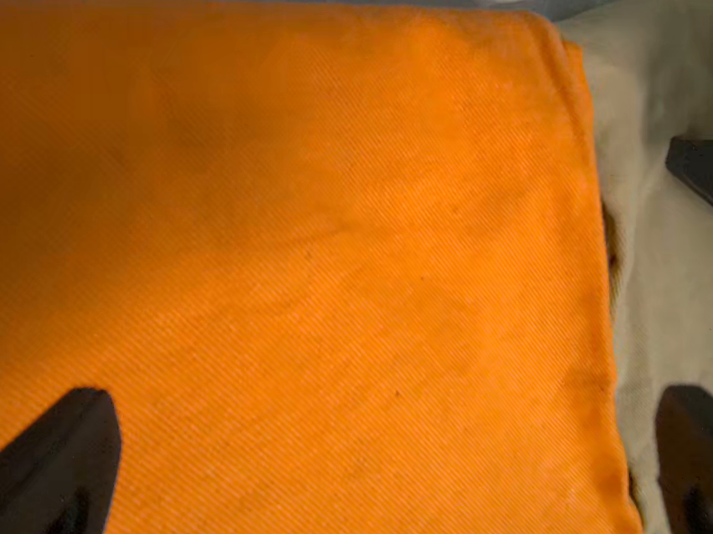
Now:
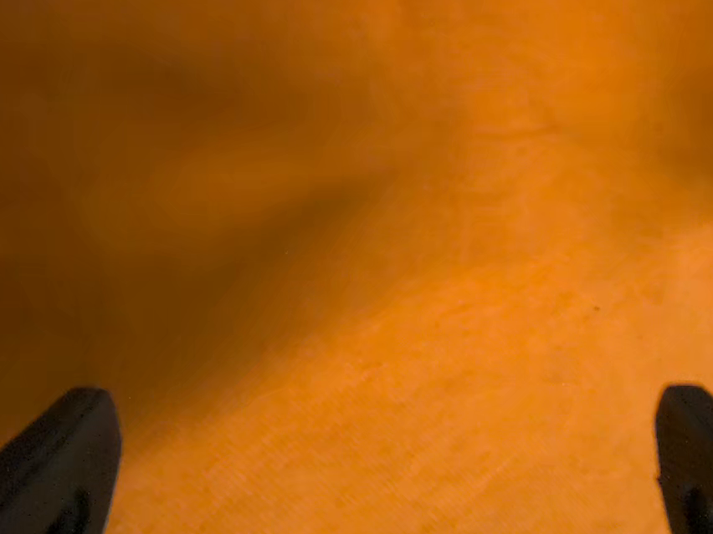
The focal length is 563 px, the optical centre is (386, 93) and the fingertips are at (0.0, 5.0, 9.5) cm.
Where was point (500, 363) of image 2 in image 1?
[298, 468]
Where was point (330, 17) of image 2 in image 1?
[87, 151]
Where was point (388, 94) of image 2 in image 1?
[159, 220]
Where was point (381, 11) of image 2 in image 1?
[146, 138]
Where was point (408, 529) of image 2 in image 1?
out of view
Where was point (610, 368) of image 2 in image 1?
[415, 448]
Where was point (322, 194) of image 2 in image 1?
[85, 338]
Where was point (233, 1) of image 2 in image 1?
out of view
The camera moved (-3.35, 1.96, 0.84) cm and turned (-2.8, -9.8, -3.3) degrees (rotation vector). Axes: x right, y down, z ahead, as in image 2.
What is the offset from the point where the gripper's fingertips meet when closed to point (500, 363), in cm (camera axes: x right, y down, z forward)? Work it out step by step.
Same point in image 1: (298, 468)
Lens distortion: small
Without the rotation = (298, 468) rotated by (2.8, 9.8, 3.3) degrees = (376, 422)
Parallax in x = 376 - 500 = -124 px
Pixels from centre = 376 - 386 = -10 px
Depth = (focal length · move right - pixels from centre · move ahead) / parallax = (563 · (-3.35) - (-10) · 0.84) / (-124) = (-1886.05 - (-8.4)) / (-124) = -1877.65 / (-124) = 15.1 cm
Right of the camera ≈ 3.1 cm
Down from the camera ≈ 6.8 cm
Offset = (right, down, depth) - fingertips = (3.1, 6.8, 15.1) - (0.0, 5.0, 9.5) = (3.1, 1.8, 5.6) cm
If I closed now, would that point be between the fingertips? no
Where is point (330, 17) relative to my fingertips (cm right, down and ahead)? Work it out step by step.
Same point in image 1: (87, 151)
Lens distortion: small
Without the rotation = (87, 151) rotated by (2.8, 9.8, 3.3) degrees = (200, 107)
Parallax in x = 200 - 330 = -130 px
Pixels from centre = 200 - 386 = -186 px
Depth = (focal length · move right - pixels from centre · move ahead) / parallax = (563 · (-3.35) - (-186) · 0.84) / (-130) = (-1886.05 - (-156.24)) / (-130) = -1729.81 / (-130) = 13.3 cm
Right of the camera = (x - centre x) · depth / focal length = (330 - 386) · 13.3 / 563 = -1.3 cm
Down from the camera = (y - centre y) · depth / focal length = (17 - 93) · 13.3 / 563 = -1.8 cm
Offset = (right, down, depth) - fingertips = (-1.3, -1.8, 13.3) - (0.0, 5.0, 9.5) = (-1.3, -6.8, 3.8) cm
If I closed now, would that point be between the fingertips? no
